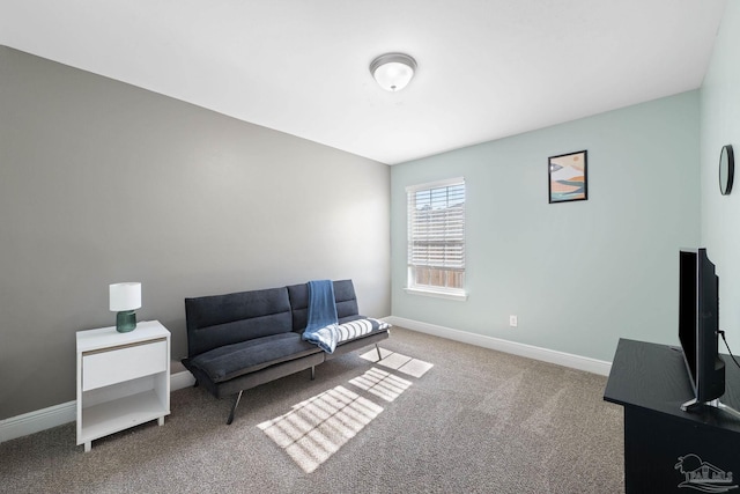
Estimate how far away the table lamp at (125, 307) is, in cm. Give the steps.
Endpoints: (124, 282), (124, 333)
Real size ≈ 35.2 cm
Size in the image = 333 − 282 = 51 px
Focal length ≈ 310 px
Distance = focal length × real size / size in the image = 310 × 35.2 / 51 = 214.0 cm
